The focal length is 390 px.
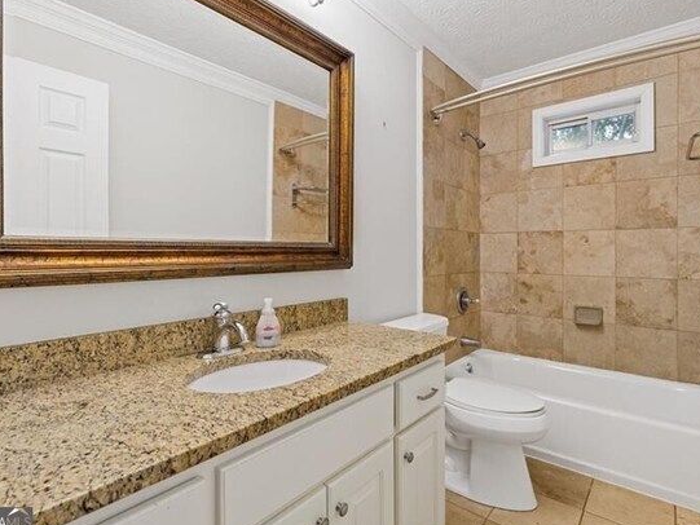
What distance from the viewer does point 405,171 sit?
2.07 m

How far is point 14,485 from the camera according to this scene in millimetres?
516

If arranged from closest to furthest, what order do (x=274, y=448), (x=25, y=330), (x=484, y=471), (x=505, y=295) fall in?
(x=274, y=448) < (x=25, y=330) < (x=484, y=471) < (x=505, y=295)

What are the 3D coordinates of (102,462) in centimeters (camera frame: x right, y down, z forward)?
(-35, 29, 57)

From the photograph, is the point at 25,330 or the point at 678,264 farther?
the point at 678,264

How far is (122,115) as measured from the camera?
106cm

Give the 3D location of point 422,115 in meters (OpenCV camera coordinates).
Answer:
(0.42, -0.84, 2.18)

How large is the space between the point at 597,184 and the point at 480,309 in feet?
3.74

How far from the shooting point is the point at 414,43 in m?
2.11

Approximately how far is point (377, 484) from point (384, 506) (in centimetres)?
9

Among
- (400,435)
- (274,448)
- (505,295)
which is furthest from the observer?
(505,295)

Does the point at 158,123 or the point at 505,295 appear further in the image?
the point at 505,295

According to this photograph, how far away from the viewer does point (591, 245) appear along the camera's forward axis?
241 cm

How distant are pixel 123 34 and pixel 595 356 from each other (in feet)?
9.32

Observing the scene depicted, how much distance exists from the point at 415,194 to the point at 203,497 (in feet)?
5.88

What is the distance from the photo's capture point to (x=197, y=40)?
4.00 feet

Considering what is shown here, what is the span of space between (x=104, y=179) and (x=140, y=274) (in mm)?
263

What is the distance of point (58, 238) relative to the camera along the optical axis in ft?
3.09

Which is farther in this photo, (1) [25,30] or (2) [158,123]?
(2) [158,123]

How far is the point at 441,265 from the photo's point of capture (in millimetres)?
2389

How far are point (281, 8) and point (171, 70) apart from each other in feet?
1.74

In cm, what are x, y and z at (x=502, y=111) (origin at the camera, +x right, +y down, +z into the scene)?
(112, -110, 276)

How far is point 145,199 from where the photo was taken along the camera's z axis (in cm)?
110
